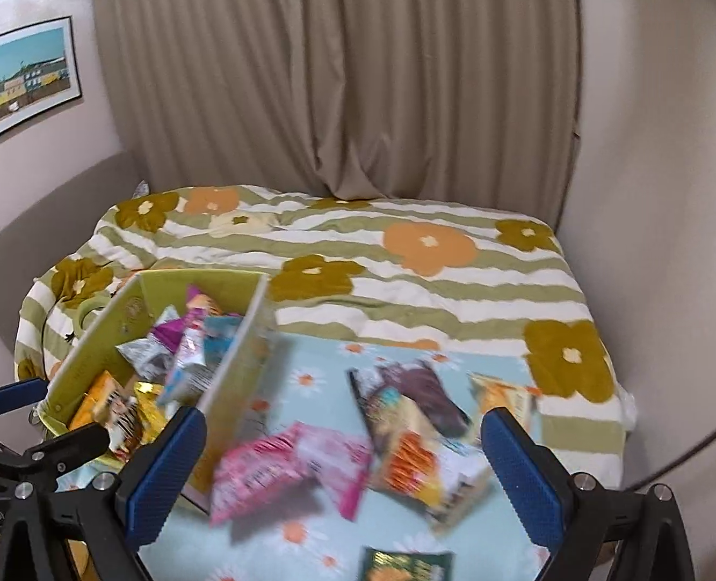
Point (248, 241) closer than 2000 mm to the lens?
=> Yes
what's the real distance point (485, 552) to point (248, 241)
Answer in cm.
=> Point (248, 241) lies at a distance from point (485, 552) of about 107.1 cm.
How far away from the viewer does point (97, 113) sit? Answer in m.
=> Point (97, 113) appears at a camera distance of 1.053 m.
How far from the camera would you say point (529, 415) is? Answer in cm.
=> The distance from the camera to point (529, 415) is 32.2 cm.
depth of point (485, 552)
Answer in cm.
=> Looking through the camera, point (485, 552) is about 24.3 cm away.
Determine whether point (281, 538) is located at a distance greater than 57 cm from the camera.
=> No
